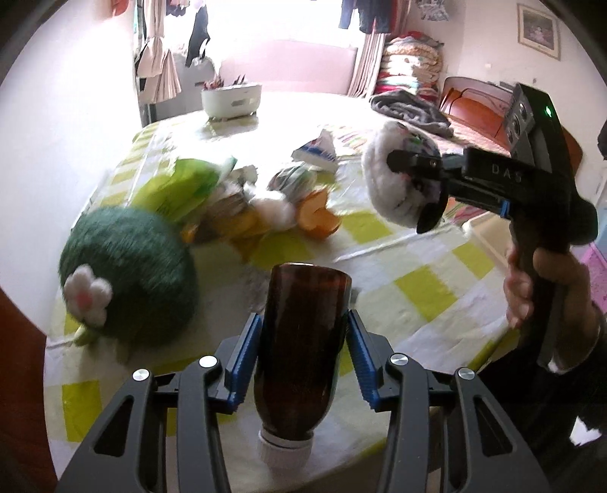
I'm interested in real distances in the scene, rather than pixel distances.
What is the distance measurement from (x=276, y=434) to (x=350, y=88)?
3.24m

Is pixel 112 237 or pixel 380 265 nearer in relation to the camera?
pixel 112 237

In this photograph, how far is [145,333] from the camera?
129 mm

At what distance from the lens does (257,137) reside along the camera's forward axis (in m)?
0.51

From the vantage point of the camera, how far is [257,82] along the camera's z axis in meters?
2.02

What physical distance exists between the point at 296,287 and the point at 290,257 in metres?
0.13

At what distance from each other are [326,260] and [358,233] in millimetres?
62

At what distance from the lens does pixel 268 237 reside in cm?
24.6

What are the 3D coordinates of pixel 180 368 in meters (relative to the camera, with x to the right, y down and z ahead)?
(-0.090, 0.082, 0.140)

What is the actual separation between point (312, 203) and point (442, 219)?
21.1 cm

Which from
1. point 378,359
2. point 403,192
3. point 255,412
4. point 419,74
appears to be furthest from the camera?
point 419,74

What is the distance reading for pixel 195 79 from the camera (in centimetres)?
133.9

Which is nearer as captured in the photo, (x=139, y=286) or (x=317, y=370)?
(x=317, y=370)

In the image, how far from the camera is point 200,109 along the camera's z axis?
5.206ft

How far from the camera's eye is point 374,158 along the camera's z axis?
0.16 m

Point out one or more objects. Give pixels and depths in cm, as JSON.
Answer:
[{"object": "brown bottle", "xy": [304, 341], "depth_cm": 9.2}]

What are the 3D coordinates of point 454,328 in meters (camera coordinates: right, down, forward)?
(0.141, 0.066, 0.176)

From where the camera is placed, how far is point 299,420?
8.6 centimetres
